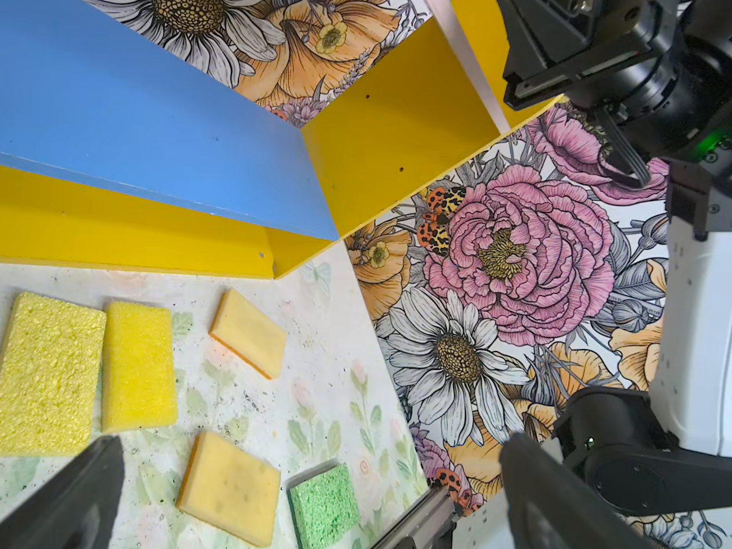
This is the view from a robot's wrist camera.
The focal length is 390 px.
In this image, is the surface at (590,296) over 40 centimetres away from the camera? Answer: yep
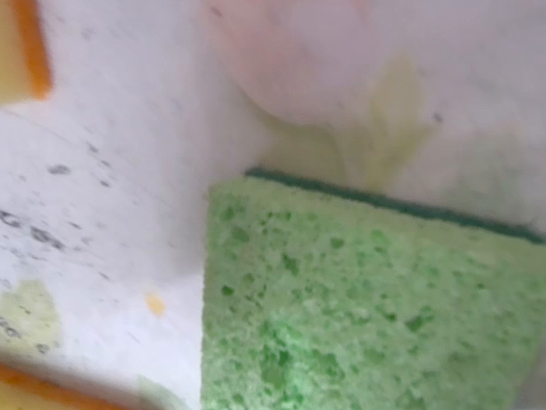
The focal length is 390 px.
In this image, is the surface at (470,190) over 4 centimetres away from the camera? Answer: yep
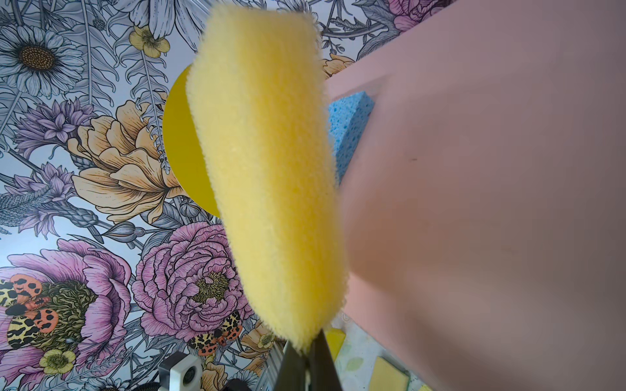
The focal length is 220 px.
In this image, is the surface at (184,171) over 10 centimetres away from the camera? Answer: yep
